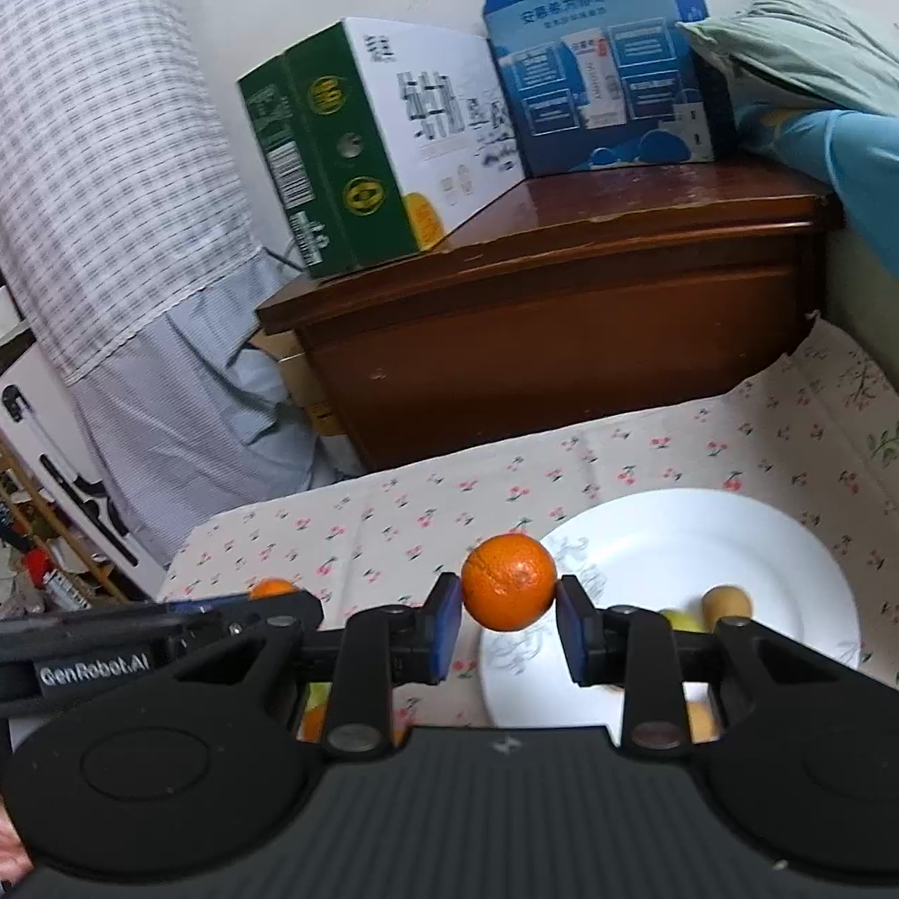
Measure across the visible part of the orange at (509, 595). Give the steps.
True size ≈ 2.8 cm
Edges: (509, 534), (509, 631)
Size in pixels = 631 − 534 = 97 px
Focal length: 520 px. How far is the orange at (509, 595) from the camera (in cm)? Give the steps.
Distance = focal length × true size ÷ size in pixels = 520 × 2.8 ÷ 97 = 15.0 cm
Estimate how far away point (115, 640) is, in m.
0.10
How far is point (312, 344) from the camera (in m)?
0.45
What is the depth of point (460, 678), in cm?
27.8
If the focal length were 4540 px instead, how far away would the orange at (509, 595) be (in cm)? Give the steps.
Distance = focal length × true size ÷ size in pixels = 4540 × 2.8 ÷ 97 = 131.1 cm
